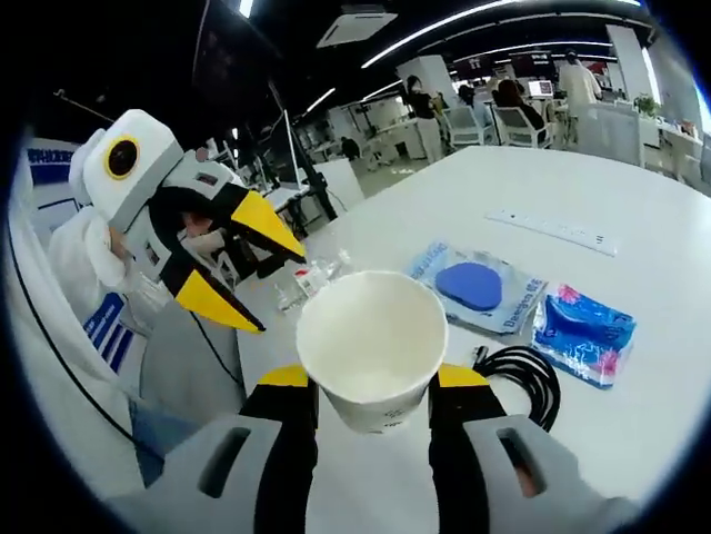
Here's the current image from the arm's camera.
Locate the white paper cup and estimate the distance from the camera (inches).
(372, 339), 3.2 inches
